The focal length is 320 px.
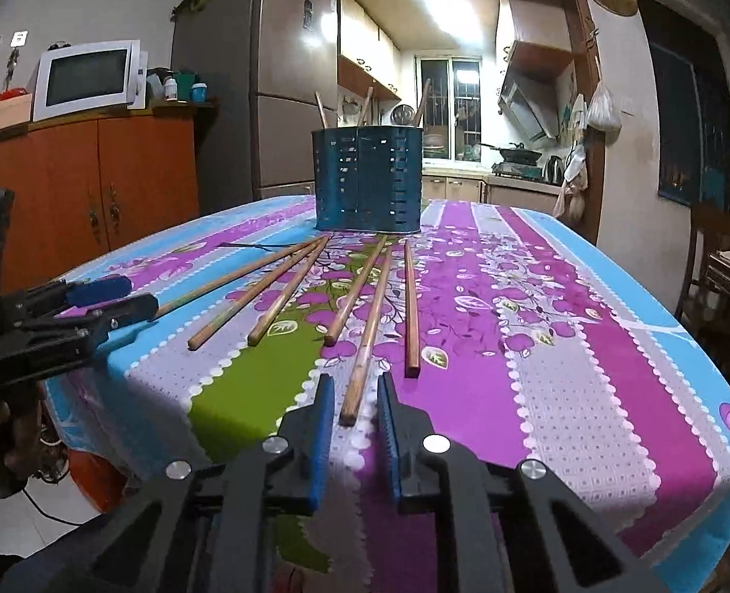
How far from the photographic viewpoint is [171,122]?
0.838 metres

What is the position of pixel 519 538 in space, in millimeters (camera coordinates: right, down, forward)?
(37, 56, 51)

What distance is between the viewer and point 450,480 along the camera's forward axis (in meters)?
0.062

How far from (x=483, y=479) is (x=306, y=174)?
4.343 ft

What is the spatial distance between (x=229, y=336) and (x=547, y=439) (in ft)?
0.568

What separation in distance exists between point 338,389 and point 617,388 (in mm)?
145

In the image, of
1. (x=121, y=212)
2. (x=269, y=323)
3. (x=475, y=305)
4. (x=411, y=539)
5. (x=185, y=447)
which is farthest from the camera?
(x=121, y=212)

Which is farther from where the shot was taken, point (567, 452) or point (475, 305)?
point (475, 305)

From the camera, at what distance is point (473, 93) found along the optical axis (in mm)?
3014

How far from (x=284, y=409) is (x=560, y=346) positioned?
15.6cm

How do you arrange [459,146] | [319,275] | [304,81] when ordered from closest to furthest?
[319,275]
[304,81]
[459,146]

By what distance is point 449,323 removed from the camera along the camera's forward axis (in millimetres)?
189

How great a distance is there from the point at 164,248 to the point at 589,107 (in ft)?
5.509

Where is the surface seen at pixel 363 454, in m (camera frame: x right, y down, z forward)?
(0.000, 0.055, 0.101)

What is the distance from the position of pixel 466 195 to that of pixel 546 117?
4.220 feet

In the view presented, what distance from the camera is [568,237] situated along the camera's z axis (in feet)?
1.469

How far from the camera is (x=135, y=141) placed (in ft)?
2.375

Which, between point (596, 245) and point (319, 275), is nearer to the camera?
point (319, 275)

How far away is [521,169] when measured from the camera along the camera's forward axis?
194.7cm

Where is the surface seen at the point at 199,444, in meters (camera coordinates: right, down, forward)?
(-0.076, 0.067, 0.120)

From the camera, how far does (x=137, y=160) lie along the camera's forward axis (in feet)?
2.484

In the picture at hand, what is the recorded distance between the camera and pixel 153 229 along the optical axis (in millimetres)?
885

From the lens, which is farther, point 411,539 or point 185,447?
point 185,447
